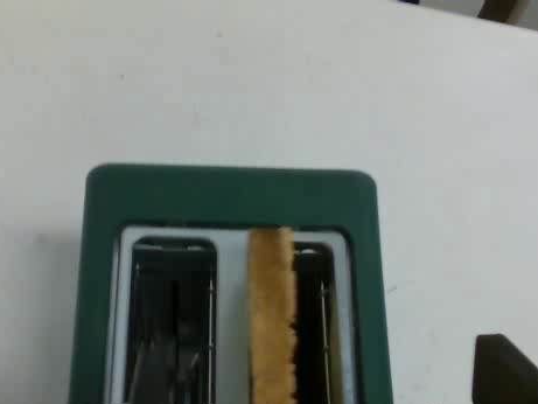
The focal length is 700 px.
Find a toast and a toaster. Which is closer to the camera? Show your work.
Toast: at (271, 317), depth ≈ 24.8 cm
Toaster: at (230, 193), depth ≈ 30.9 cm
Compare the depths: 24.8 < 30.9
Closer to the camera: toast
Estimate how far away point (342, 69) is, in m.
0.546
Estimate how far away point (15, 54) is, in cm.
53.7
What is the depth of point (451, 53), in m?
0.555
